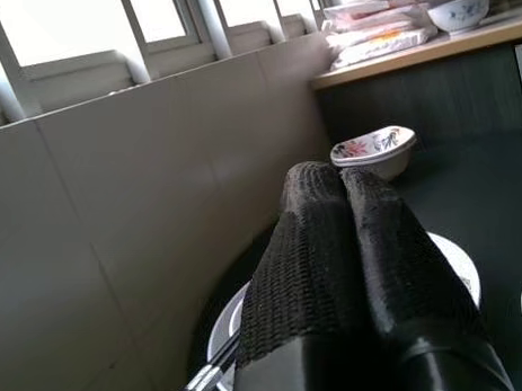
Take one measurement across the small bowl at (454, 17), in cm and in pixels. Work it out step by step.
True span ≈ 9.5 cm
Edges: (435, 24), (489, 6)
Span in pixels = √((489 - 435)² + (24 - 6)²) = 57 px
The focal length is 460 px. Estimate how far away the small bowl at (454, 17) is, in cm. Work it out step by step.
Distance from the camera = focal length × true span / span in pixels = 460 × 9.5 / 57 = 76.7 cm
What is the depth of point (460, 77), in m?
0.78
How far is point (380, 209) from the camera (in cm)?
7.5
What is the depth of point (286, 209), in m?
0.08
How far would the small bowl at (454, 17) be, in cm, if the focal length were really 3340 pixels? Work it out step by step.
Distance from the camera = focal length × true span / span in pixels = 3340 × 9.5 / 57 = 556.7 cm
